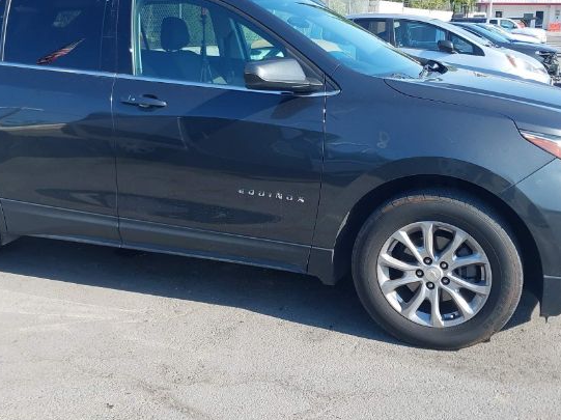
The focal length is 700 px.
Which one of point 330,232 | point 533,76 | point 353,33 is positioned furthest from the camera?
point 533,76

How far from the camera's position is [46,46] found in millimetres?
4254

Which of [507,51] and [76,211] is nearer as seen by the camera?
[76,211]

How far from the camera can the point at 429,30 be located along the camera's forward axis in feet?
35.0

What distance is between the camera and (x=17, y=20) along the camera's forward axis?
4363 millimetres

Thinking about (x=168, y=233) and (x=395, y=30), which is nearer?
(x=168, y=233)

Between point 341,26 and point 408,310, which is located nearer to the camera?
point 408,310

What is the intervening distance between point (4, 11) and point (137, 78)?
116 centimetres

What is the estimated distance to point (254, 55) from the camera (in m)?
3.92

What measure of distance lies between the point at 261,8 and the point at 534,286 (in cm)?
209

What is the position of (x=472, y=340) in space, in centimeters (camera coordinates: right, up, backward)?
(97, -66, -361)

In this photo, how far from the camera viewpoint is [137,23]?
4.10m

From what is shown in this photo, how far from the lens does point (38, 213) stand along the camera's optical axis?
4.34 m

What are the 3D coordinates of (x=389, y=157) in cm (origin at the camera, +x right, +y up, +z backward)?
(55, 27, -350)

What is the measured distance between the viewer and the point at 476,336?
3.60 m

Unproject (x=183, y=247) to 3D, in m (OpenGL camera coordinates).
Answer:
(-0.57, -0.22, -4.07)

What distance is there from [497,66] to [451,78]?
21.0 ft

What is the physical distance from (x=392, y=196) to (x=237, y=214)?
85cm

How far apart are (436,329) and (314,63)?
1523 mm

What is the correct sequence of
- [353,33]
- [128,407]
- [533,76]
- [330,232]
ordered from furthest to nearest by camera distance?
[533,76] → [353,33] → [330,232] → [128,407]

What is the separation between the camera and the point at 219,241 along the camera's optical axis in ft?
13.0

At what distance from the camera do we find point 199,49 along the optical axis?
3.97m

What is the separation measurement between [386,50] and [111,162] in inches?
75.3
